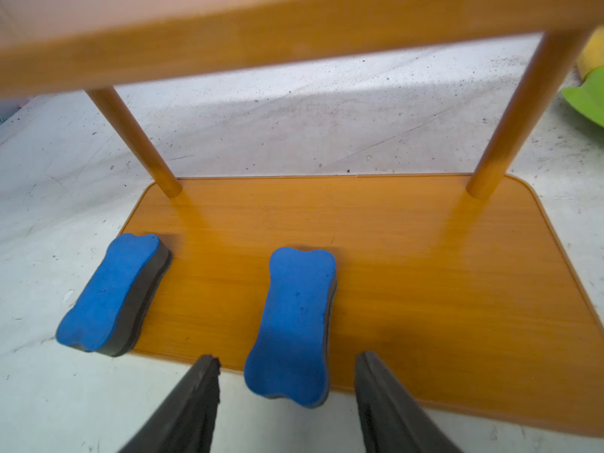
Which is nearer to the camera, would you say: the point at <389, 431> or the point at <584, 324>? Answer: The point at <389, 431> and the point at <584, 324> differ in depth, and the closer of them is the point at <389, 431>.
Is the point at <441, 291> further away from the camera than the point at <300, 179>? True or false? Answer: False.
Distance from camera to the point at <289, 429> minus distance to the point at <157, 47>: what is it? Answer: The point at <289, 429> is farther from the camera than the point at <157, 47> by 7.6cm.
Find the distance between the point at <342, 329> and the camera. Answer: The point at <342, 329> sits 14.3cm from the camera.
